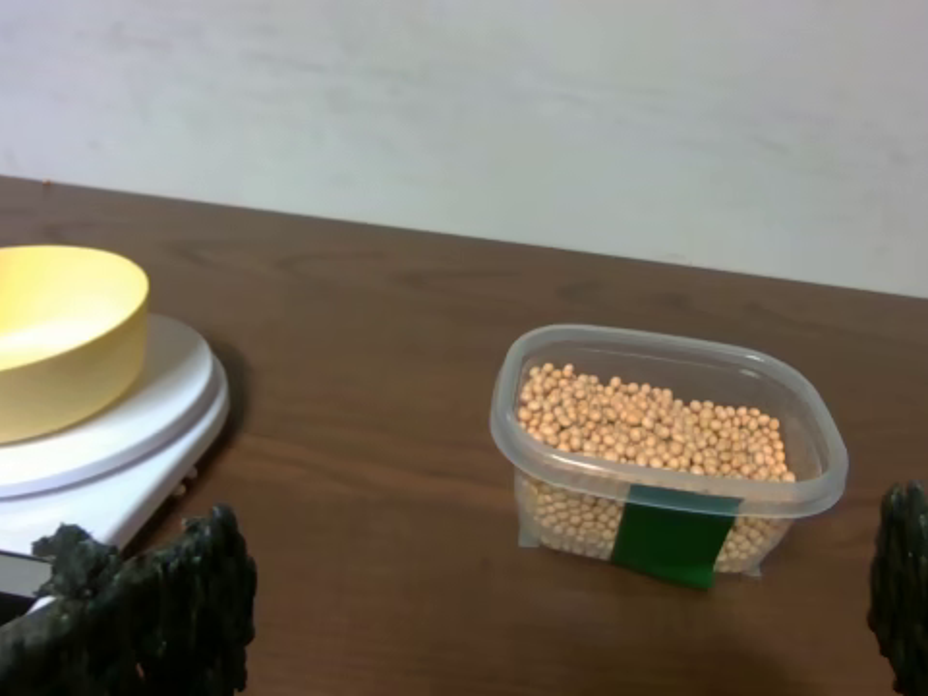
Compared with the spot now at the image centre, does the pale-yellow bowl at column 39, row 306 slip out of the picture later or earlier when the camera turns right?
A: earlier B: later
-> A
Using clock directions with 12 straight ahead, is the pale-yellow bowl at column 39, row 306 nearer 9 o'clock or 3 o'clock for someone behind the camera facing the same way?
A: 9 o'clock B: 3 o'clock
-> A
